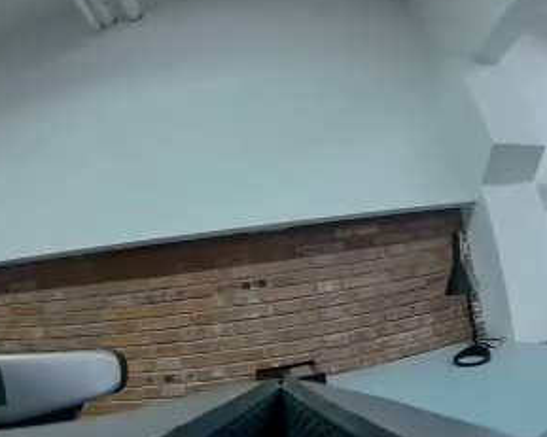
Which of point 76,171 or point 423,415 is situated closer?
point 423,415

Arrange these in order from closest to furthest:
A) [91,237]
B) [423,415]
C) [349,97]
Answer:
[423,415], [91,237], [349,97]

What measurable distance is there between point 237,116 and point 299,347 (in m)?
1.073

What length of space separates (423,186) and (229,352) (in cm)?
115.4

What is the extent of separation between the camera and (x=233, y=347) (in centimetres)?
113.5

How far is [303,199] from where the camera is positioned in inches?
46.78

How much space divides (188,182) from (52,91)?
1035 mm

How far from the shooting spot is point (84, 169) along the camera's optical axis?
1183mm

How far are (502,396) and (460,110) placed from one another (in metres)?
1.277

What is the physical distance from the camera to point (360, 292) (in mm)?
1225

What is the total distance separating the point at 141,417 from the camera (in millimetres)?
69

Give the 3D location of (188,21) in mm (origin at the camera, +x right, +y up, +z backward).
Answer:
(-491, 1138, -1452)

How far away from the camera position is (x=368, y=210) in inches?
46.84

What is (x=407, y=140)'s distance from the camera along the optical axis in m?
1.301

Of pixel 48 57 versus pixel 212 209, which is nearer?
pixel 212 209

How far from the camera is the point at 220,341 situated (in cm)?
114.0

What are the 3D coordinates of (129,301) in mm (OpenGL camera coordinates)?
(-646, -364, -1165)

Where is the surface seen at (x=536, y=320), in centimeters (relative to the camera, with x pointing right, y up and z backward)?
(125.7, -46.7, -100.4)

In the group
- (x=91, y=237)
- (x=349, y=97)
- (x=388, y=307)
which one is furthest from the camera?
(x=349, y=97)

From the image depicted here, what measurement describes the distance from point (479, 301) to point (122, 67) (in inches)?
88.41

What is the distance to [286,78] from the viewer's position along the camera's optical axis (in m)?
1.357

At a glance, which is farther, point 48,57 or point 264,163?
point 48,57

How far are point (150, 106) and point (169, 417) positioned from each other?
1.463 meters
